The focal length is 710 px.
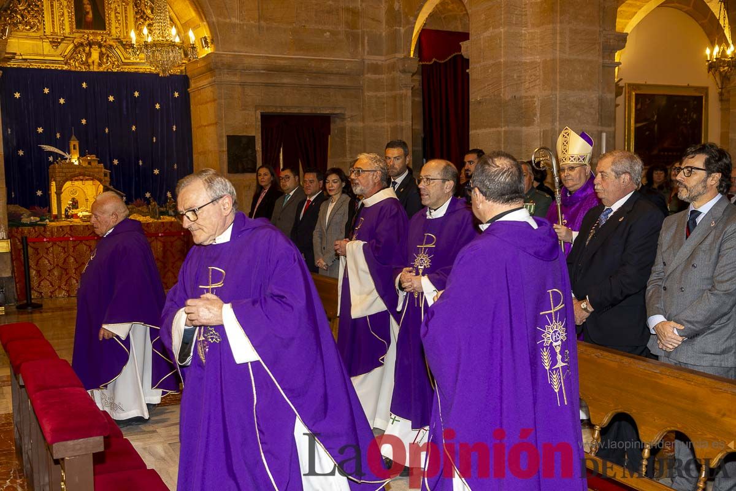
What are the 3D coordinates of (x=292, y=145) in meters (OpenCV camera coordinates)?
(-1.28, -1.71, 12.21)

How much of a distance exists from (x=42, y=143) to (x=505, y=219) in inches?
478

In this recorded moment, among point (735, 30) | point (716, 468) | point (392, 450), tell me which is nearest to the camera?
point (716, 468)

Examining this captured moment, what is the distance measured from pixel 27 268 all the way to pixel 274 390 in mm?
8366

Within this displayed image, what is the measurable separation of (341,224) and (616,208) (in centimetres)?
336

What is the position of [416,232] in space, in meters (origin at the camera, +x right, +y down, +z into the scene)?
(0.31, -0.08, 4.61)

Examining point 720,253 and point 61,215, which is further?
point 61,215

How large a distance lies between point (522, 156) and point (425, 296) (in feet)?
14.5

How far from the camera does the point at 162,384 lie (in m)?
5.57

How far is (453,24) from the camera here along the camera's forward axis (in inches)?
540

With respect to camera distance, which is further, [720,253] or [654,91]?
[654,91]

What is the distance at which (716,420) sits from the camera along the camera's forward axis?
2908 millimetres

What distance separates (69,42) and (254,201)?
6472 millimetres

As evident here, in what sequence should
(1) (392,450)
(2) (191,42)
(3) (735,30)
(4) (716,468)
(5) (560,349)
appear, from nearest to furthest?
1. (5) (560,349)
2. (4) (716,468)
3. (1) (392,450)
4. (2) (191,42)
5. (3) (735,30)

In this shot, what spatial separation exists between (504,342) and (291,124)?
994 centimetres

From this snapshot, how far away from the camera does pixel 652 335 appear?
3.91m

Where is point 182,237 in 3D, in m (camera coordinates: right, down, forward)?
(-3.10, -0.14, 11.92)

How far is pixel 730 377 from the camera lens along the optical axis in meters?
3.56

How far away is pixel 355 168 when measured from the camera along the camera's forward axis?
510cm

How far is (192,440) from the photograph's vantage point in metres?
3.07

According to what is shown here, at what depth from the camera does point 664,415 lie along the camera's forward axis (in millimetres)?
3168

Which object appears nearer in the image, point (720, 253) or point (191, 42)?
point (720, 253)

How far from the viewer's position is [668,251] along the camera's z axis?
3.76 meters
